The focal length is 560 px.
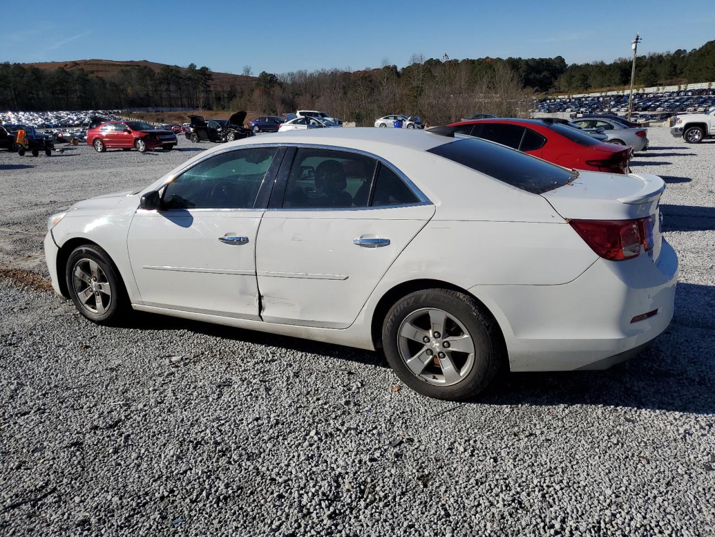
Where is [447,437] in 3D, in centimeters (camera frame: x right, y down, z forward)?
(49, 93, 307)

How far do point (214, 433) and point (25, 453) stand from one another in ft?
3.23

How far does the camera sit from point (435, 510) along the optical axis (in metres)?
2.52

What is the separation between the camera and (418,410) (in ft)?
11.1

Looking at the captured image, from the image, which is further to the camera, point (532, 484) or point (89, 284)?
point (89, 284)

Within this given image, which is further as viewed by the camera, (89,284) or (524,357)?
(89,284)

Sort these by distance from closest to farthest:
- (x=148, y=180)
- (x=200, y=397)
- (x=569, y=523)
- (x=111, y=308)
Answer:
(x=569, y=523), (x=200, y=397), (x=111, y=308), (x=148, y=180)

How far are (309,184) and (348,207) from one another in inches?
14.9

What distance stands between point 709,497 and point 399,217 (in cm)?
206

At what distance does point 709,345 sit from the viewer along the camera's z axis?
13.4 feet

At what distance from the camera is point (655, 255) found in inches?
126

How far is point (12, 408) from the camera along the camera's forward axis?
3.51 metres

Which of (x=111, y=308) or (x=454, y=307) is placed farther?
(x=111, y=308)

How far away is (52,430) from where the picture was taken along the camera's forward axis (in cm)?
324

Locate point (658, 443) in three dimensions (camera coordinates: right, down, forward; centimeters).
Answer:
(159, 92, 296)

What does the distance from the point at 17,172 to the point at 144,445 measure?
67.9 ft

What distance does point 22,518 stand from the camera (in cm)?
253

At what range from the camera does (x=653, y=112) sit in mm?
61469

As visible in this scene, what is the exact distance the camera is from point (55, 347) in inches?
175

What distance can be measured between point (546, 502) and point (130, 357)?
3.07 m

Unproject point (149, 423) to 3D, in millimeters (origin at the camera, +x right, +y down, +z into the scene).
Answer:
(-1223, 911, 3295)

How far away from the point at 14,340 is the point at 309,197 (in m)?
2.83

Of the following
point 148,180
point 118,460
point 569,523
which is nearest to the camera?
point 569,523
